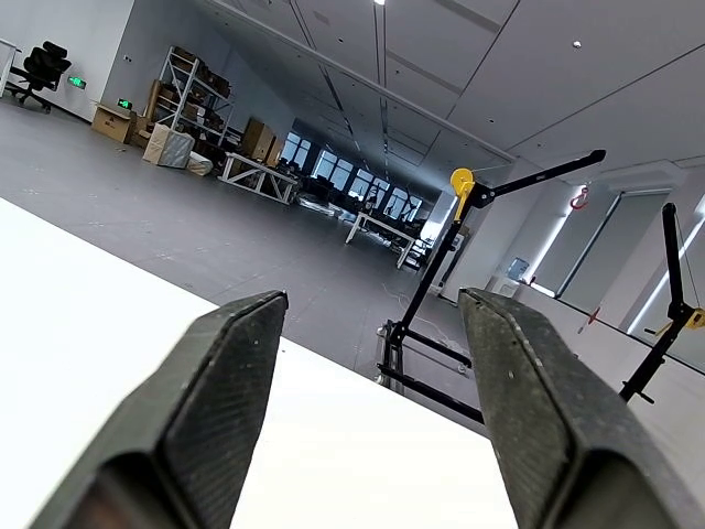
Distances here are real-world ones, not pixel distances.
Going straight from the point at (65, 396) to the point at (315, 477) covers 18.9 centimetres.
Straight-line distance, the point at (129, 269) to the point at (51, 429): 27.3 centimetres.
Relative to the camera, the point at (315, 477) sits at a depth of 26.5 centimetres.
